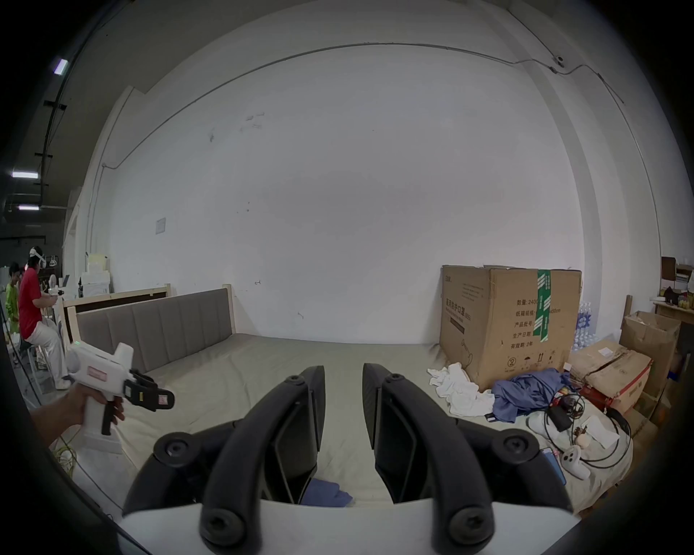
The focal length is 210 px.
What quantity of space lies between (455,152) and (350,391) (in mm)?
1542

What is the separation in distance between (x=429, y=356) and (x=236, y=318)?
139.0 cm

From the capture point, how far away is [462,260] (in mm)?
1165

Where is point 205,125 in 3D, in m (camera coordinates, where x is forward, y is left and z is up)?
(1.422, 1.493, 1.604)

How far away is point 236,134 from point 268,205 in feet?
2.817

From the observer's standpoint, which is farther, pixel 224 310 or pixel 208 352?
pixel 224 310

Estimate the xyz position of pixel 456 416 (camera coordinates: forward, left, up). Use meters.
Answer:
(0.524, -0.366, -0.463)

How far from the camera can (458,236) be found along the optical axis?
1.158 metres

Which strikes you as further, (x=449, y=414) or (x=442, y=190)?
(x=442, y=190)

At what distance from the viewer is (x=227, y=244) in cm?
142.6

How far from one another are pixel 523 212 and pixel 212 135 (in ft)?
9.020

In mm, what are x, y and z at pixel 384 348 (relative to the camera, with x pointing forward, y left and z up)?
(1182, -226, -422)

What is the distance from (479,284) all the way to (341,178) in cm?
104.0

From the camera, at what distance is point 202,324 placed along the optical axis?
1.099 m

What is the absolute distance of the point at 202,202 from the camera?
1453mm

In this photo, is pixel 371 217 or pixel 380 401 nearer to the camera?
pixel 380 401

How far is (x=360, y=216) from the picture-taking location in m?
1.251

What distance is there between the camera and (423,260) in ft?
3.960

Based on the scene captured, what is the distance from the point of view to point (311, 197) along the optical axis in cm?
129.3

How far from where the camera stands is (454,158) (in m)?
1.114

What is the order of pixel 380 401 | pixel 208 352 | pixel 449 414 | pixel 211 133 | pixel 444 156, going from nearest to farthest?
pixel 380 401 < pixel 449 414 < pixel 208 352 < pixel 444 156 < pixel 211 133

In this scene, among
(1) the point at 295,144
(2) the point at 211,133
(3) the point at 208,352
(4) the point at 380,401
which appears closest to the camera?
(4) the point at 380,401

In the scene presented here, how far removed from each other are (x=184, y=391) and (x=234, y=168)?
1603 millimetres
